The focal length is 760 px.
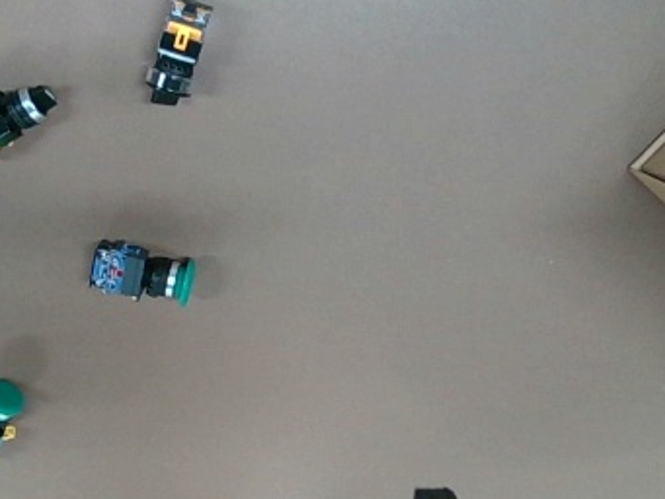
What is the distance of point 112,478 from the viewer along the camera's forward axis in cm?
66.0

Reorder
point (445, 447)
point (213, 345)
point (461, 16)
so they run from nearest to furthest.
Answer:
point (461, 16) → point (213, 345) → point (445, 447)

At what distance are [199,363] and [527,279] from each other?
0.279m

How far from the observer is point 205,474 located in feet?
2.193

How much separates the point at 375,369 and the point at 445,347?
0.201ft

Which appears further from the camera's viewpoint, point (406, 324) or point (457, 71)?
point (406, 324)

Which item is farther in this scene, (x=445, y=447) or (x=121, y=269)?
(x=445, y=447)

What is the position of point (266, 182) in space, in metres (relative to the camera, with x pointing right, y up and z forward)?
(-0.052, 0.052, 0.586)

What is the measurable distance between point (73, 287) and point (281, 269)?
17.1cm

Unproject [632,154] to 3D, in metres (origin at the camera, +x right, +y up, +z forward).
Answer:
(0.230, 0.074, 0.612)

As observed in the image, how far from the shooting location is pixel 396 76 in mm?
570

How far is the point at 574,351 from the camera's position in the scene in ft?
2.184

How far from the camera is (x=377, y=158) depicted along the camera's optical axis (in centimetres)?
59.0

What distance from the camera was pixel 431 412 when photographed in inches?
26.40

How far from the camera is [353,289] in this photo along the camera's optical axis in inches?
24.58

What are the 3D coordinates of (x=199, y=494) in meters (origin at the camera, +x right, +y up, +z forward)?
(-0.120, -0.220, 0.675)

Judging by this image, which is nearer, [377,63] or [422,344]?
[377,63]

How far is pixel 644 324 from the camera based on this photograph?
26.14 inches

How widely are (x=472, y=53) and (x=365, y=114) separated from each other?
0.090 m

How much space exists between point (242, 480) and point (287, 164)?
0.291 metres

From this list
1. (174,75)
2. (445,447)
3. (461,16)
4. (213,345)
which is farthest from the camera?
(445,447)

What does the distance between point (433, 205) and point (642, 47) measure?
0.191m

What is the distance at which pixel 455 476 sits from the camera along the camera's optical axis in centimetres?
69.6
